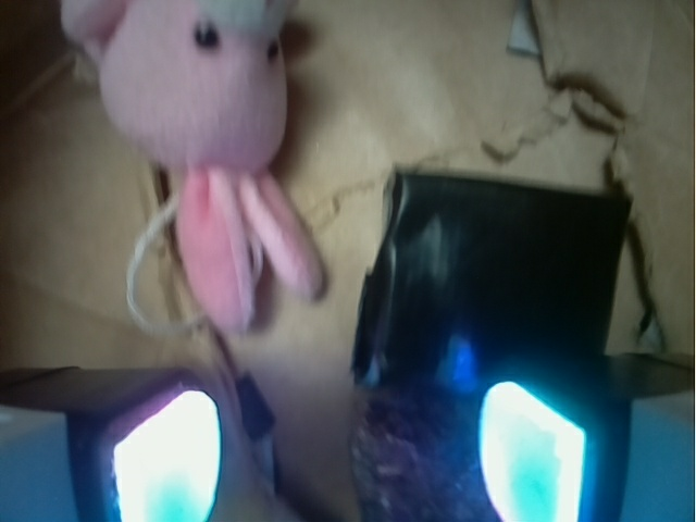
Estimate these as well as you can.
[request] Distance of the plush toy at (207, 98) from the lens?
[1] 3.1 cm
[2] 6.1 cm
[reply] 2
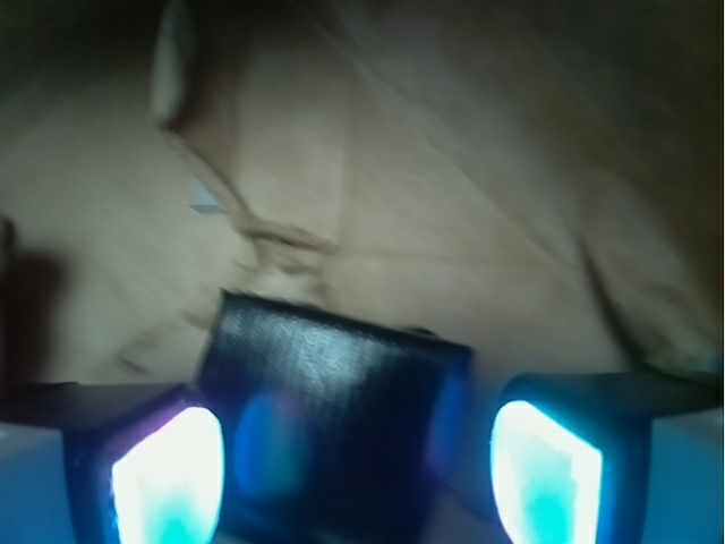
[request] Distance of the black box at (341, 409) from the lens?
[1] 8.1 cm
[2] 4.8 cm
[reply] 1
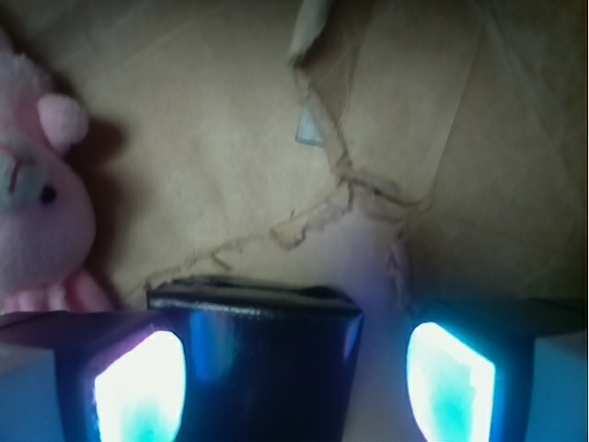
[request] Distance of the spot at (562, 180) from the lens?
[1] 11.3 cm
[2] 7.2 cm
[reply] 2
